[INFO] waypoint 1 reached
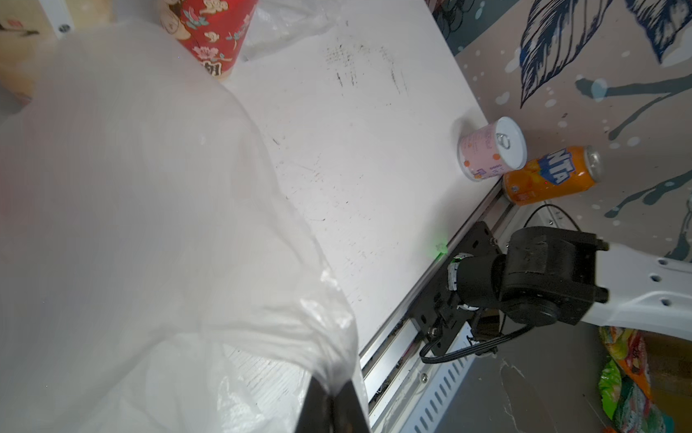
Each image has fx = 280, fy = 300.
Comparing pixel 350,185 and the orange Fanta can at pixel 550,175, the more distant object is the orange Fanta can at pixel 550,175.
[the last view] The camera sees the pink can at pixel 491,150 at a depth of 0.412 m.
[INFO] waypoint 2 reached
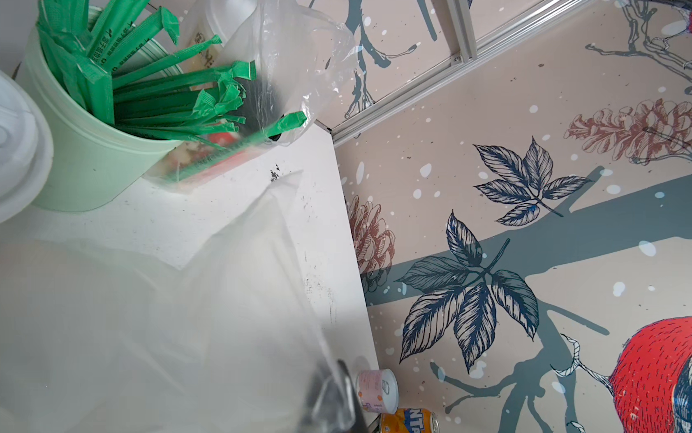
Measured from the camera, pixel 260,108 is 0.252 m away.
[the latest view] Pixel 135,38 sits 0.219 m from the camera.
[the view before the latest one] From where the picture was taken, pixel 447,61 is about 0.485 m away.
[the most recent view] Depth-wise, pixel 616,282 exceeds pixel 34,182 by 0.390 m.
